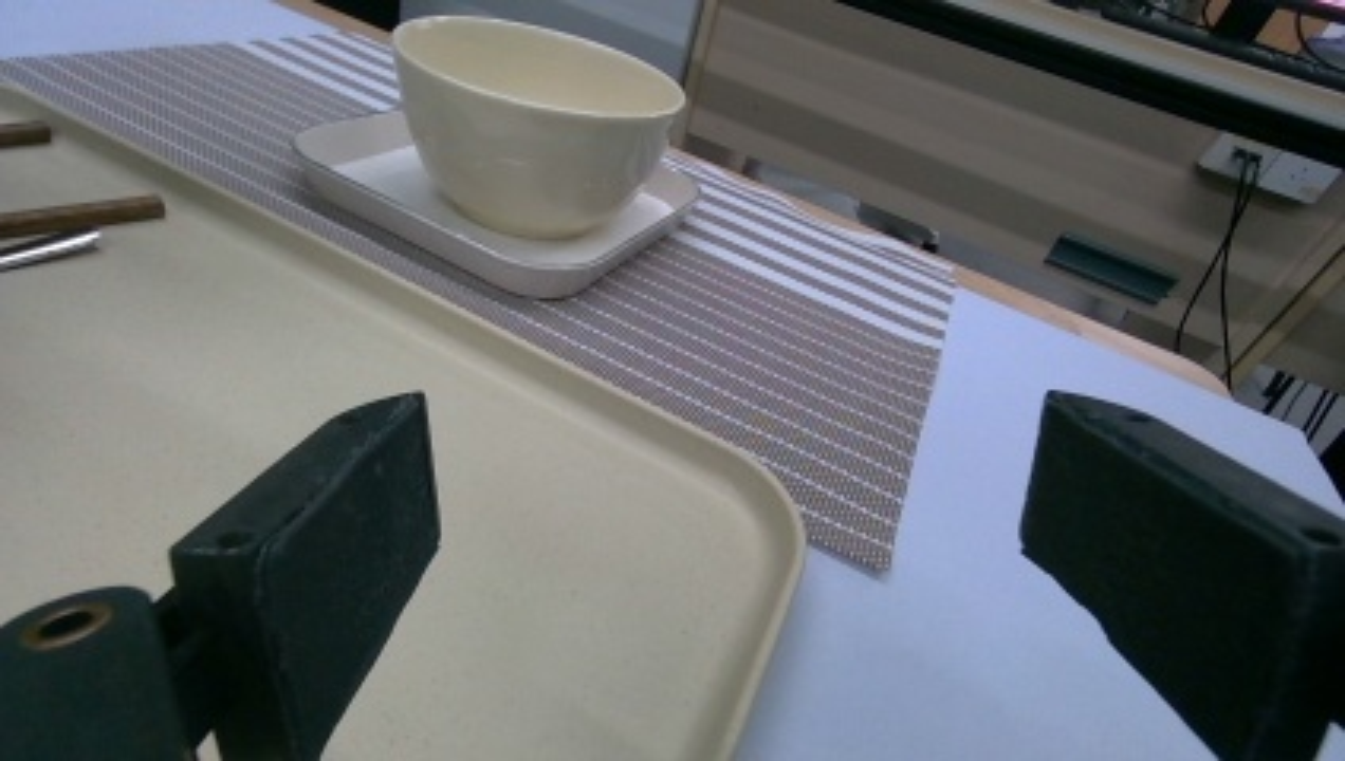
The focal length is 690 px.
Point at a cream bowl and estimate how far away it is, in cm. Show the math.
Pixel: (540, 112)
Opposite edges: (402, 97), (653, 165)
Apparent size = sqrt((653 - 402)^2 + (165 - 97)^2) = 260 px
Actual size: about 9.9 cm
Distance from the camera = focal length * actual size / apparent size = 690 * 9.9 / 260 = 26.3 cm
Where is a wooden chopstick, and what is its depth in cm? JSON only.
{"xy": [137, 207], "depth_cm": 24.0}
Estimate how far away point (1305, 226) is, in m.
1.112
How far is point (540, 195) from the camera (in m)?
0.271
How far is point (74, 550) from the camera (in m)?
0.145
